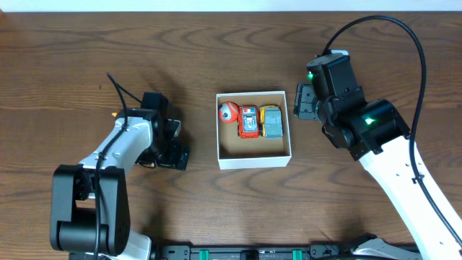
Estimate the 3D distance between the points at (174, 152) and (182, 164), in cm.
3.6
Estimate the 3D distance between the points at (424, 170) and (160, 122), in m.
0.471
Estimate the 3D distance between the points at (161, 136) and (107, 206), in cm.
26.1
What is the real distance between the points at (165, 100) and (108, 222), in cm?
37.6
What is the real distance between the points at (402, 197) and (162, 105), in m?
0.520
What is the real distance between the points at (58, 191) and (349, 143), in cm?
40.5
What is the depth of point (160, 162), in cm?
79.8
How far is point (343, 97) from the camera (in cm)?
49.3
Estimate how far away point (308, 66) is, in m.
0.518
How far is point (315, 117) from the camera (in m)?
0.632
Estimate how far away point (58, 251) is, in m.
0.457
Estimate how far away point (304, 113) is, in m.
0.630
